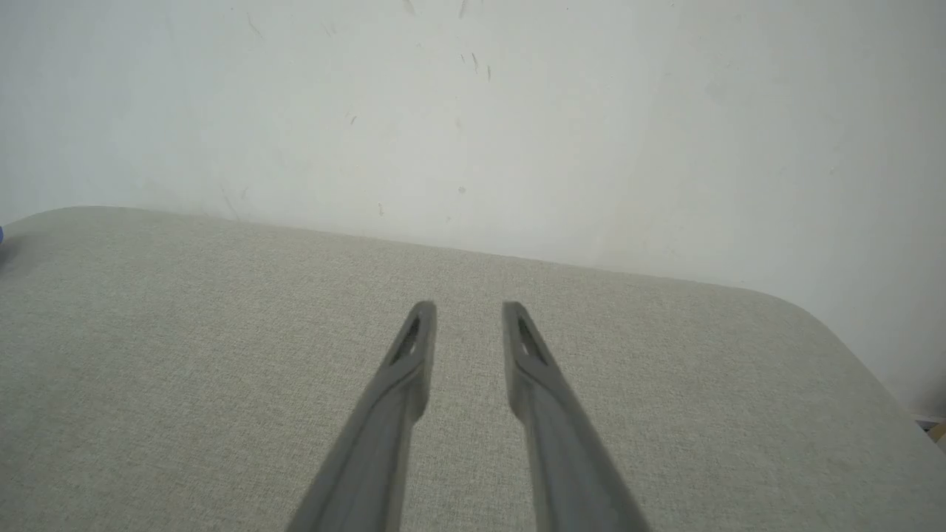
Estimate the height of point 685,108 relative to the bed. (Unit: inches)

7.0 inches

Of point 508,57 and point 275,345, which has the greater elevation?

point 508,57

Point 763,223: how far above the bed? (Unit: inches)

2.1 inches

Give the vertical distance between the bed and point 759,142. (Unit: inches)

6.1 inches

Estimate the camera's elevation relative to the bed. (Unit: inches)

8.6 inches

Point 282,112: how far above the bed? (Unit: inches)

4.4 inches

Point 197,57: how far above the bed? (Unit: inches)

6.8 inches

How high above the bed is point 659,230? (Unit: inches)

0.7 inches

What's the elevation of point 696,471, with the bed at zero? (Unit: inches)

0.0 inches

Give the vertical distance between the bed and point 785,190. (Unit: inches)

4.0 inches

